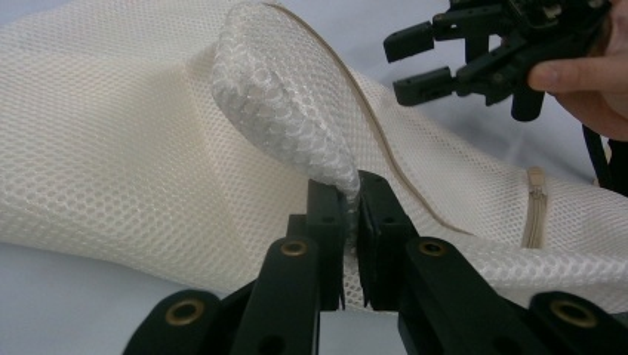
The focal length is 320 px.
- camera range to pixel <51, 71>: 19.0 centimeters
- pixel <394, 98> or pixel <602, 89> farther away: pixel <394, 98>
- pixel <193, 93> compared to pixel <403, 243>, nearer: pixel <403, 243>
- depth reading for pixel <202, 151>: 19.8 centimeters
- pixel <168, 98> depth (from camera): 20.9 centimeters
